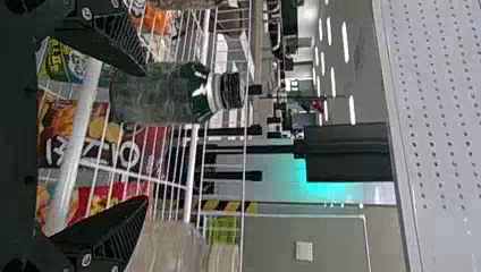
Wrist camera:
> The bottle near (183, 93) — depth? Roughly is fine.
roughly 23 cm
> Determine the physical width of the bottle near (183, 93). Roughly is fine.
roughly 6 cm
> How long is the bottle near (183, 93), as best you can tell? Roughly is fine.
roughly 13 cm
